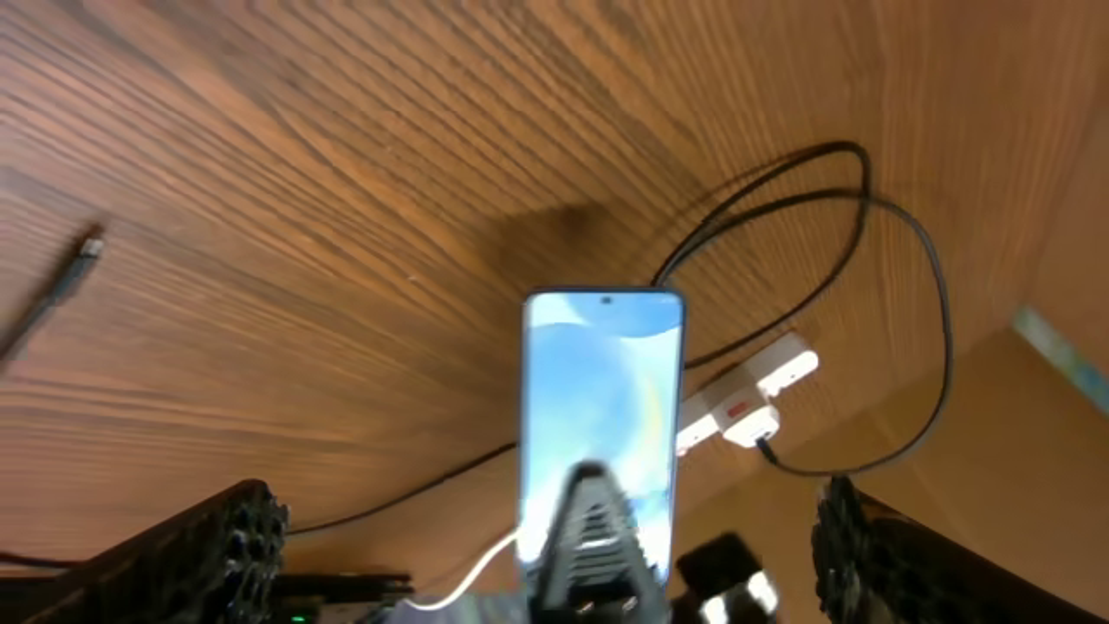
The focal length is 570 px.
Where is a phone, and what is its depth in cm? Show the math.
Pixel: (602, 335)
Opposite edges: (522, 434), (674, 439)
Size in pixels = sqrt((674 - 522)^2 + (439 - 434)^2) = 152 px
Real size: about 7.4 cm
Distance = focal length * real size / size in pixels = 570 * 7.4 / 152 = 27.8 cm
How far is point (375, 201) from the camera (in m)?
0.24
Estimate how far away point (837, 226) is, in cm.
39.7
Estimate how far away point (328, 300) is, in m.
0.28
